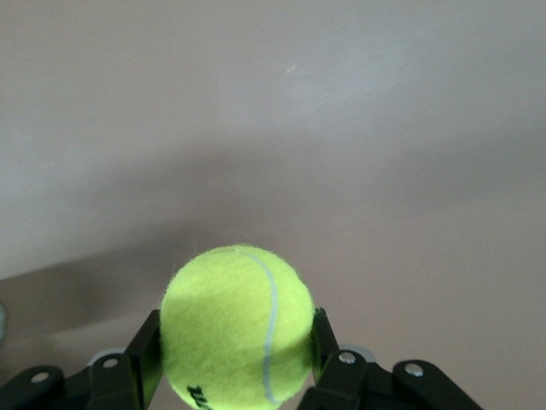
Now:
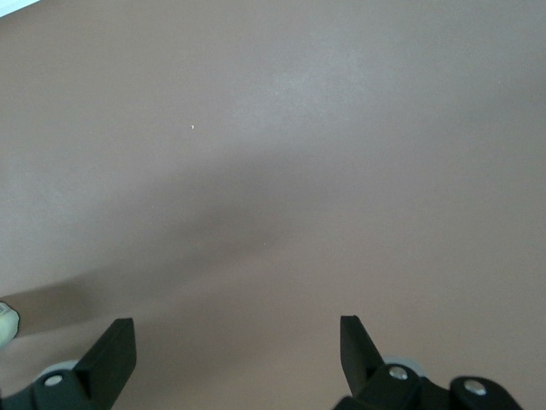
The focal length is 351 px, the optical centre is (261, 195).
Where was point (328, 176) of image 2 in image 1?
[471, 169]
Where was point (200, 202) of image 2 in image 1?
[278, 186]
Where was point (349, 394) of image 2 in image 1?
on the gripper
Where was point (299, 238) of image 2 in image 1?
[411, 254]
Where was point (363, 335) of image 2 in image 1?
on the gripper
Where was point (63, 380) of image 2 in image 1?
on the gripper
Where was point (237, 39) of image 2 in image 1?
out of view
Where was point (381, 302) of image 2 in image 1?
[509, 357]
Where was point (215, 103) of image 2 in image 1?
[323, 38]
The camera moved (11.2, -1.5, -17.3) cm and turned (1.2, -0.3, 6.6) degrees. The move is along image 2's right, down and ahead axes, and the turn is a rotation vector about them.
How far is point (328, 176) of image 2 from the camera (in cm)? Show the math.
In image 1: (471, 169)
Lens distortion: small
Without the rotation = (471, 169) rotated by (-1.2, 0.3, -6.6) degrees = (469, 152)
Disparity in x = 469 − 328 = 141 px
Pixels from centre = 469 − 261 = 208 px
Depth = (focal length × move right − pixels from centre × move ahead) / disparity = (351 × 11.2 − 208 × (-17.3)) / 141 = (3931.2 − (-3598.4)) / 141 = 7529.6 / 141 = 53.4 cm
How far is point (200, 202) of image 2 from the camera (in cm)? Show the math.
In image 1: (278, 186)
Lens distortion: small
Without the rotation = (278, 186) rotated by (-1.2, 0.3, -6.6) degrees = (279, 191)
Disparity in x = 279 − 200 = 79 px
Pixels from centre = 279 − 261 = 18 px
Depth = (focal length × move right − pixels from centre × move ahead) / disparity = (351 × 11.2 − 18 × (-17.3)) / 79 = (3931.2 − (-311.4)) / 79 = 4242.6 / 79 = 53.7 cm
